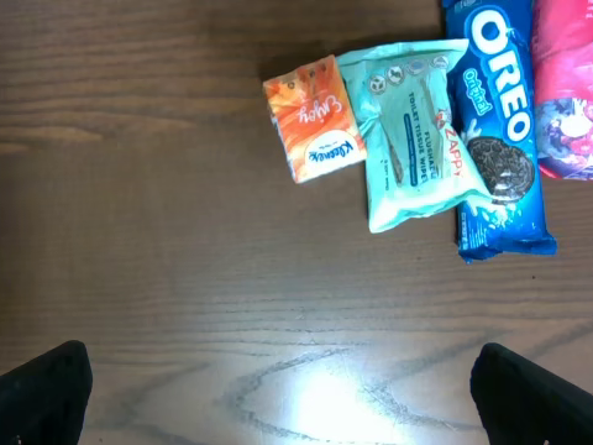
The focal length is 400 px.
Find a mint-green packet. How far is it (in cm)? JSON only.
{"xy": [421, 173], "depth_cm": 25.8}
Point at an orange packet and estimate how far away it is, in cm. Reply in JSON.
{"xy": [313, 115], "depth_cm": 27.0}
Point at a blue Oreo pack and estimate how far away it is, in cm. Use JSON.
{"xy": [491, 78], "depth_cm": 25.5}
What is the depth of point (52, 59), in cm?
31.3
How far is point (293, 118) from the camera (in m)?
0.27
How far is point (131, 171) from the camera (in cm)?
31.1
